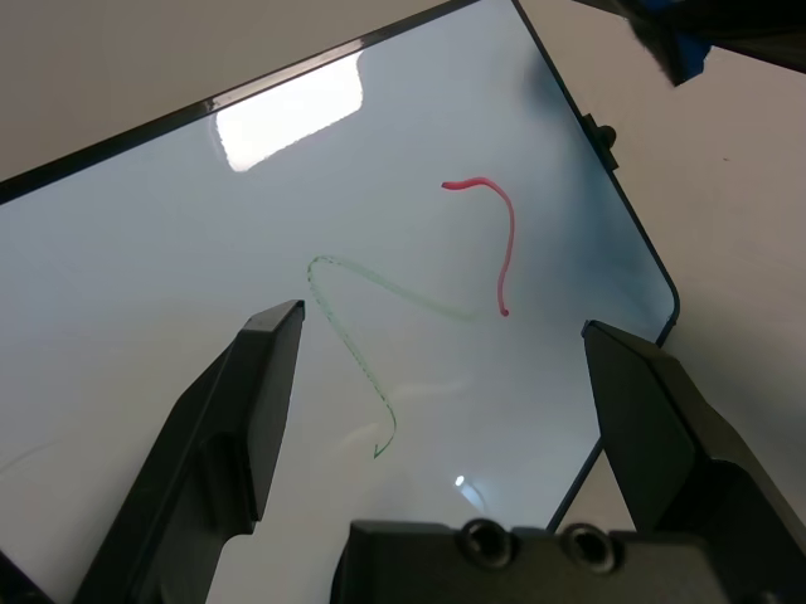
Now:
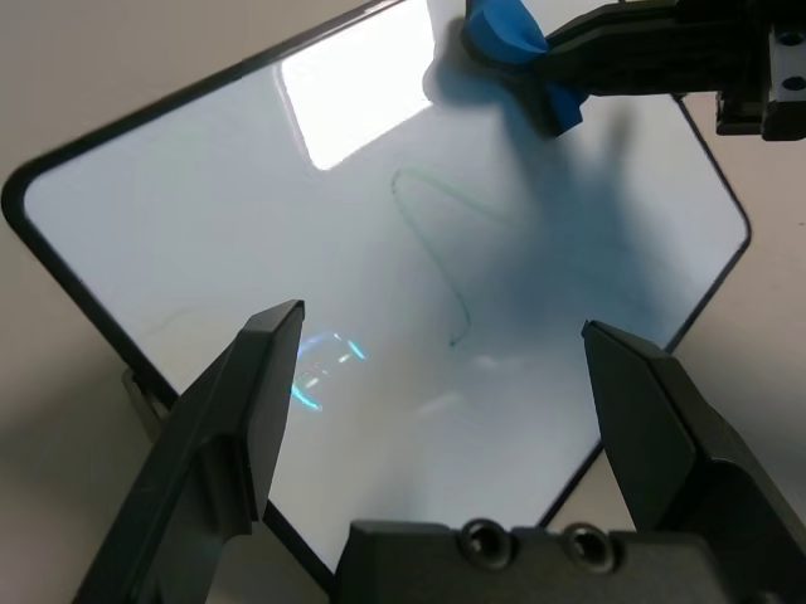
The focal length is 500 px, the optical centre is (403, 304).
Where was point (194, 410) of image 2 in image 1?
on the gripper
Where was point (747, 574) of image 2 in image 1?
on the gripper
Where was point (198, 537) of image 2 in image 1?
on the gripper
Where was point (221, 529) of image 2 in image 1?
on the gripper
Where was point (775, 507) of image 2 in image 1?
on the gripper
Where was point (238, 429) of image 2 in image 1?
on the gripper
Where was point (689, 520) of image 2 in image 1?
on the gripper
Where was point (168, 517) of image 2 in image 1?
on the gripper
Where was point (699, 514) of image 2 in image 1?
on the gripper
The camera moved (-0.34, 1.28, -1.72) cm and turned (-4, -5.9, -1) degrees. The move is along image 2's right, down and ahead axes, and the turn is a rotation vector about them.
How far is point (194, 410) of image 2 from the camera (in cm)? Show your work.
In image 1: it moves with the camera, so can't triangulate
Estimated depth ≈ 8.1 cm
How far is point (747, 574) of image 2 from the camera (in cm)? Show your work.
In image 1: it moves with the camera, so can't triangulate
Estimated depth ≈ 7.4 cm
